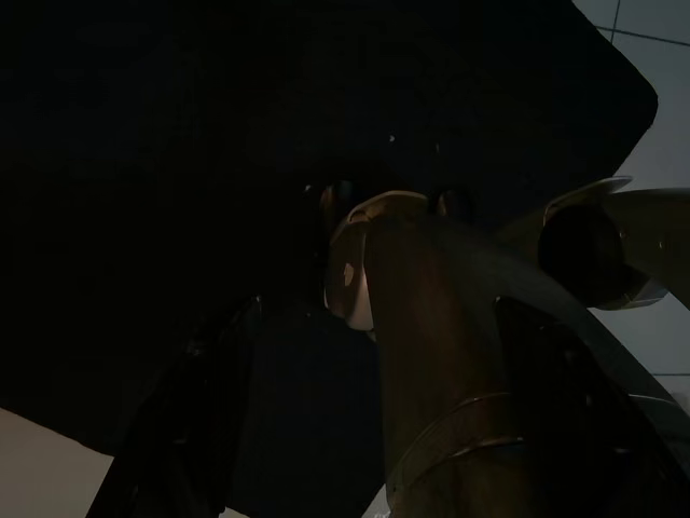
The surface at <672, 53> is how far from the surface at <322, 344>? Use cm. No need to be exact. 73cm
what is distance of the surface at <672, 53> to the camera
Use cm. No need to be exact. 69cm
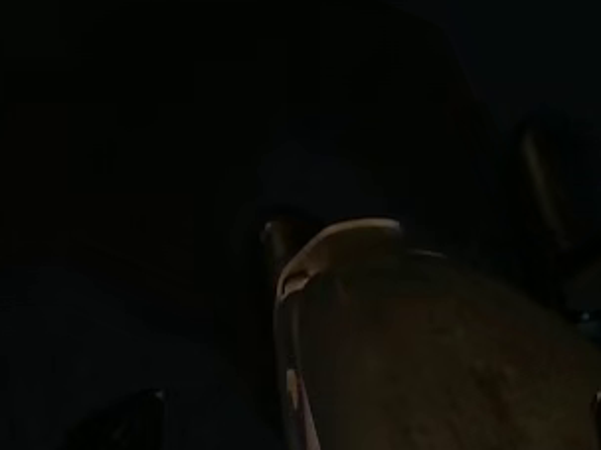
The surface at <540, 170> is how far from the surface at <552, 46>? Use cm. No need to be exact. 10cm
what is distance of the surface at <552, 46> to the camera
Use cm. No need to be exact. 65cm
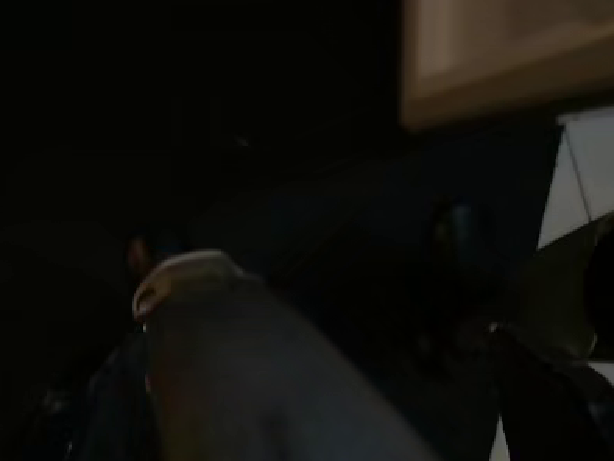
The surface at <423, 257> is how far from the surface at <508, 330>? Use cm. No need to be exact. 60cm
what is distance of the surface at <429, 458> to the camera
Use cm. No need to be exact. 14cm
